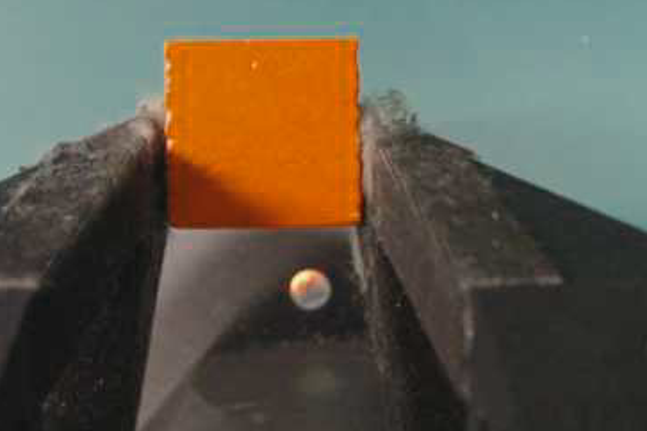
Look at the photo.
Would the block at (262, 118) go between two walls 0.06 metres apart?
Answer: Yes.
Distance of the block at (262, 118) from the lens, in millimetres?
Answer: 150
